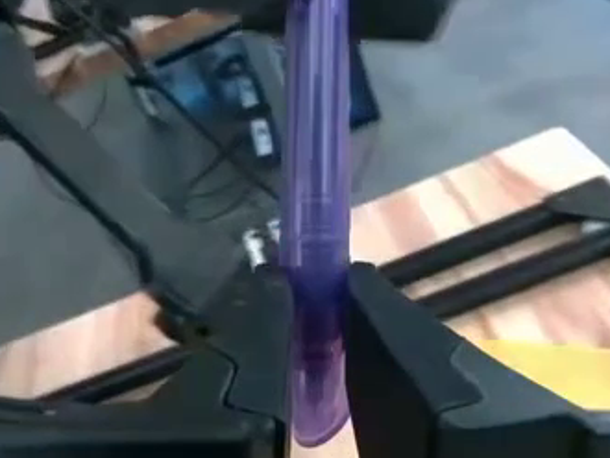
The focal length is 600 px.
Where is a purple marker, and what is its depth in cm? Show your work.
Pixel: (315, 224)
Opposite edges: (287, 188), (348, 188)
Apparent size = 348 - 287 = 61 px
True size ≈ 1.0 cm
Depth = focal length × true size / apparent size = 600 × 1.0 / 61 = 9.8 cm
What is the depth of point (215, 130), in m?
2.30
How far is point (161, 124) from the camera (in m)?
2.55
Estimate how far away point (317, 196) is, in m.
0.10
